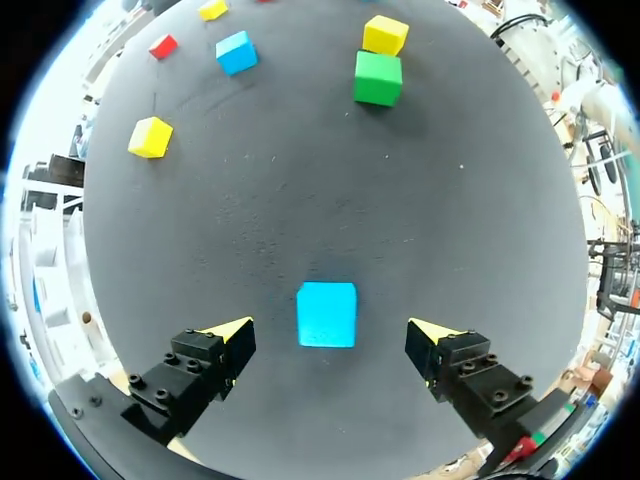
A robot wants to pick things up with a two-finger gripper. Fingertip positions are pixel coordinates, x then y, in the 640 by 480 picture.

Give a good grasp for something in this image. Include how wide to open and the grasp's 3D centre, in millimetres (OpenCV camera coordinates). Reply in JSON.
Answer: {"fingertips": [[287, 304], [370, 305]], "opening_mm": 51, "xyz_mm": [-1, 37, 124]}

